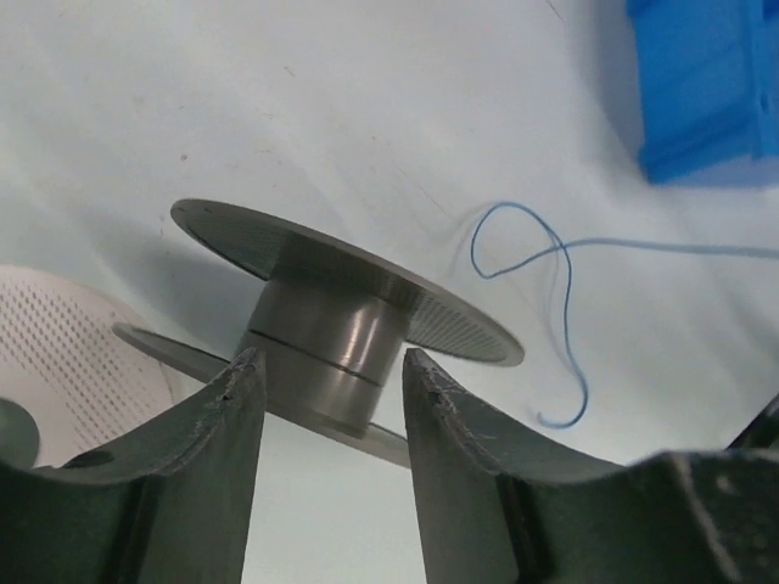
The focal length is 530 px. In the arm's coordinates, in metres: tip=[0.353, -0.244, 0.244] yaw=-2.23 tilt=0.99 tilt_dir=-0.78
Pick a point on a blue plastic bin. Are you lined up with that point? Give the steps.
Blue plastic bin: pixel (746, 60)
Where the gripper would land if lowered straight down: (304, 357)
Gap right in the image ≈ 0.309 m
Gap up in the image ≈ 0.197 m
Image right, in the arm's axes = (cos(yaw), sin(yaw)) = (cos(-2.23), sin(-2.23)) = (-0.612, -0.790)
Image up, in the arm's axes = (-sin(yaw), cos(yaw)) = (0.790, -0.612)
Move = gap right × image right + gap up × image up = 0.309 × (-0.612, -0.790) + 0.197 × (0.790, -0.612) = (-0.033, -0.365) m
Target = tip + move = (0.353, -0.244) + (-0.033, -0.365) = (0.320, -0.609) m
Length of the move = √((-0.033)² + (-0.365)²) = 0.366 m
Lined up (within 0.02 m)? 0.366 ≥ 0.02, so no
